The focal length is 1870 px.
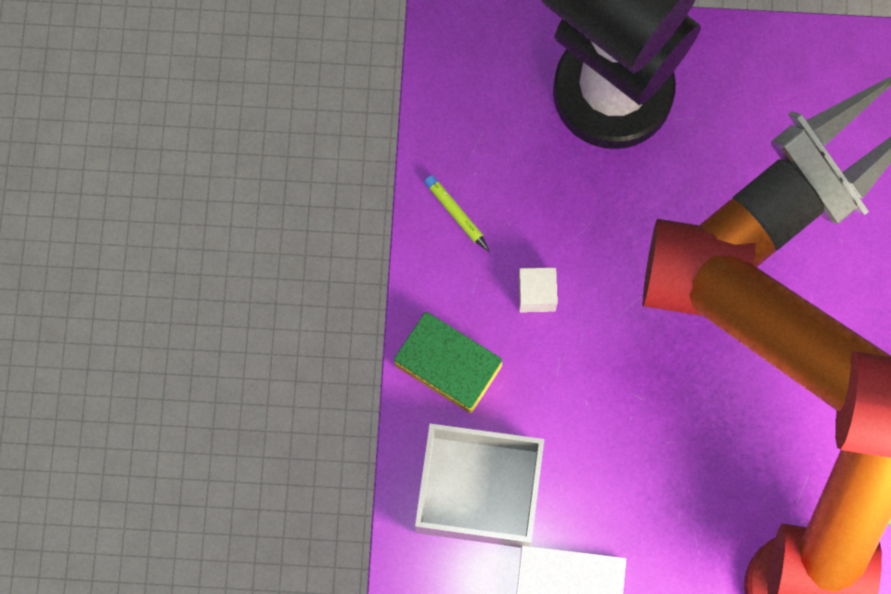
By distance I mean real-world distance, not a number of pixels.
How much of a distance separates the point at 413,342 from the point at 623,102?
0.355 m

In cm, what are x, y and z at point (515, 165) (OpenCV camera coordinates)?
(8.0, -15.1, 215.2)

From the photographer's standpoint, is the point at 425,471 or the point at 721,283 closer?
the point at 721,283

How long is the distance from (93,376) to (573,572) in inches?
47.02

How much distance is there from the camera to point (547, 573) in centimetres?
201.3

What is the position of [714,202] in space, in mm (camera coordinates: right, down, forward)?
(307, -108, 2141)

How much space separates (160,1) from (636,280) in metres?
1.311

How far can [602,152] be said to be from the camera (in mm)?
2156

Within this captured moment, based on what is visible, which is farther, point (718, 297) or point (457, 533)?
point (457, 533)

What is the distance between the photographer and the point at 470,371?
6.754 ft

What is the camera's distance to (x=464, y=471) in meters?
2.062

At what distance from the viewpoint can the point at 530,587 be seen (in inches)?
79.11

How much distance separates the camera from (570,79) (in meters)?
2.140

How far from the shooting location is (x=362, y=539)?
2906 mm

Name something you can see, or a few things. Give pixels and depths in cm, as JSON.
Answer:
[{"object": "bin", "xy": [479, 485], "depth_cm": 205.8}, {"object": "cube", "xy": [537, 290], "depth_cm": 207.4}]

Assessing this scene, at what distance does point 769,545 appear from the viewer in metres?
2.010

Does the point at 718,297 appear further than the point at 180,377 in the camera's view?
No

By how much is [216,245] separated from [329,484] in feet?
1.413
